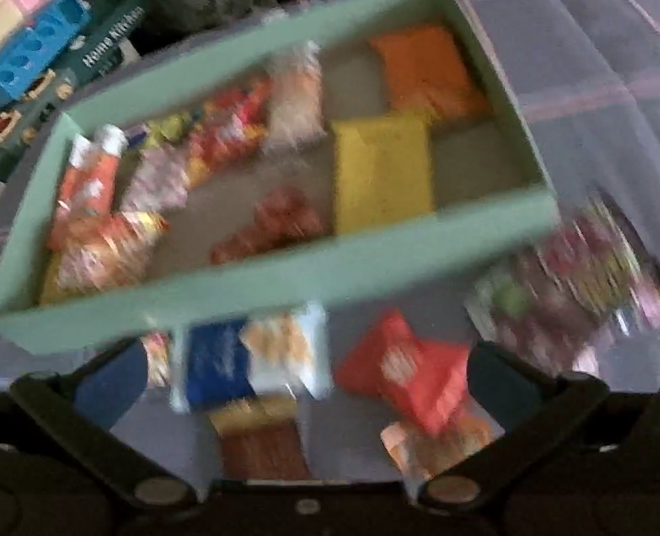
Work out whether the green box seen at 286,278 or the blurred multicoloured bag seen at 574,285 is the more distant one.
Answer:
Comparing how far the green box seen at 286,278 and the blurred multicoloured bag seen at 574,285 are from the camera, the farther is the green box.
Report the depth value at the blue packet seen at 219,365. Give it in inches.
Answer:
The estimated depth of the blue packet seen at 219,365 from the camera is 10.8 inches.
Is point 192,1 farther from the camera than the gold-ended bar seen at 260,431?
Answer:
Yes.
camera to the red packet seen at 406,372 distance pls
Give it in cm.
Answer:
The distance from the camera to the red packet seen at 406,372 is 23.3 centimetres.
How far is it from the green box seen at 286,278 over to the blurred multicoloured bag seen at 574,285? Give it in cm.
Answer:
The vector from the green box seen at 286,278 to the blurred multicoloured bag seen at 574,285 has a length of 14.4 centimetres.
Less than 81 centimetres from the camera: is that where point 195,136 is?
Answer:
Yes.
